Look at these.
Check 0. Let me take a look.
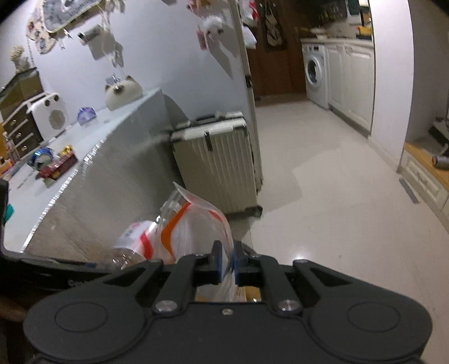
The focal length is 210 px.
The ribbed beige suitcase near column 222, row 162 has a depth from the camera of 92.6 cm.
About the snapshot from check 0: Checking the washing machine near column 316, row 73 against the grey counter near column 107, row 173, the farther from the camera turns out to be the washing machine.
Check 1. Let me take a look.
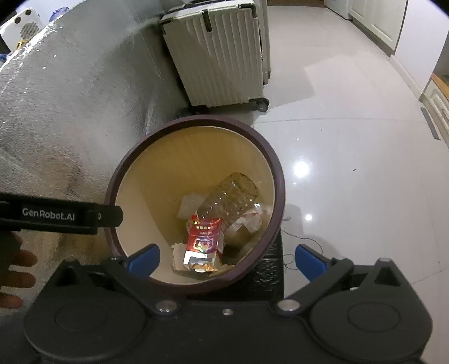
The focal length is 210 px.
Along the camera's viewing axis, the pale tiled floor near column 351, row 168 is 75.0 cm out.
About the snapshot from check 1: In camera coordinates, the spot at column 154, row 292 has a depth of 6.2 cm.
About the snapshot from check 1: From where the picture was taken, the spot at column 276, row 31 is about 126.8 cm away.
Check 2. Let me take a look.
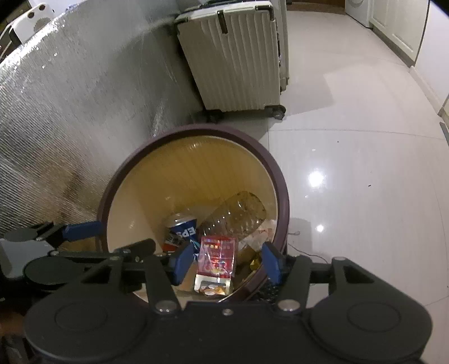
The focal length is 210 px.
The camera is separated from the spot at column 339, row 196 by 69.4 cm.
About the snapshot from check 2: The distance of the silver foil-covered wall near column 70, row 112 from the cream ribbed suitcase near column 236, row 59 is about 60.8 cm.
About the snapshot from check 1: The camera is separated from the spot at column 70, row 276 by 6.5 cm.
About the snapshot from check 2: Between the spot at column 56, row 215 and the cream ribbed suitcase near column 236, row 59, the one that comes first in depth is the spot at column 56, row 215.
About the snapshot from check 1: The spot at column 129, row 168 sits 29.5 cm from the camera.
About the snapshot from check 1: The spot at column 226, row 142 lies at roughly 30.9 cm from the camera.
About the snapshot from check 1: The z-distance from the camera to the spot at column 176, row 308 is 5.4 cm.
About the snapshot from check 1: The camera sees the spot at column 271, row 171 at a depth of 24.9 cm.
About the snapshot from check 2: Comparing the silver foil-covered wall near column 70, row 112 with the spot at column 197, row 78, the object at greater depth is the spot at column 197, row 78.
